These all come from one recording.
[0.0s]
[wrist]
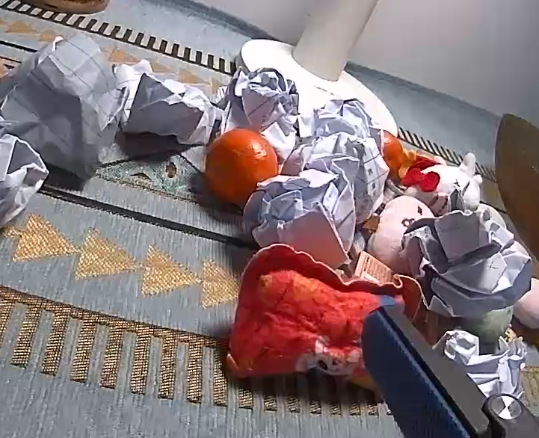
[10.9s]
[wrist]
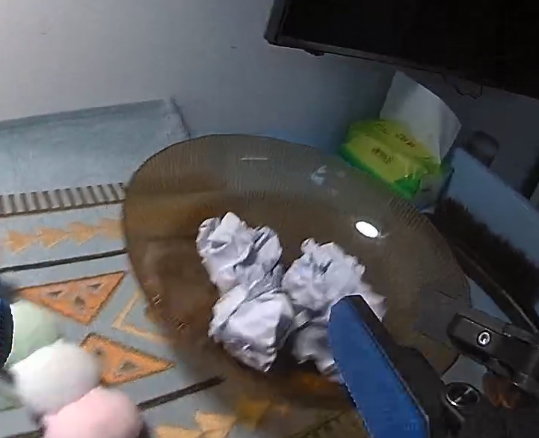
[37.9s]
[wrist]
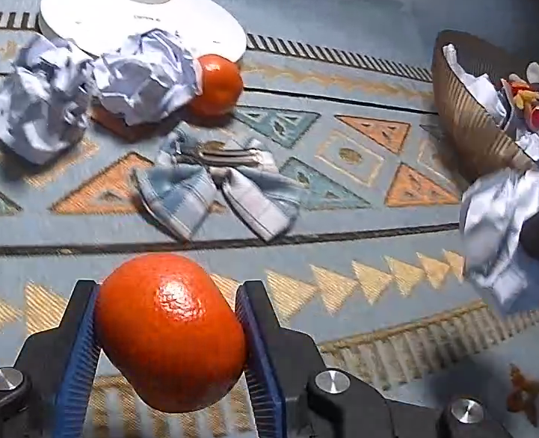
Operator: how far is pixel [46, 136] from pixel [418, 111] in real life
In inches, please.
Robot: 13.3 inches
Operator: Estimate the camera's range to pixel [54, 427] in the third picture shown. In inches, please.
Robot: 2.6 inches
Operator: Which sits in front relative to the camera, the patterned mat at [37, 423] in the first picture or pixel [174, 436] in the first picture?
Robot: The patterned mat at [37, 423] in the first picture
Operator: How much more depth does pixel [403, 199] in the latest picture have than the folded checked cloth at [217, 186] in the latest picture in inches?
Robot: 2.6 inches
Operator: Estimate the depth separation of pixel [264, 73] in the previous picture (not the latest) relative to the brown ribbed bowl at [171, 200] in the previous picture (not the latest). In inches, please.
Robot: 7.6 inches
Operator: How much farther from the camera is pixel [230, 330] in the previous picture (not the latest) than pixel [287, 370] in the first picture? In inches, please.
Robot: 4.3 inches
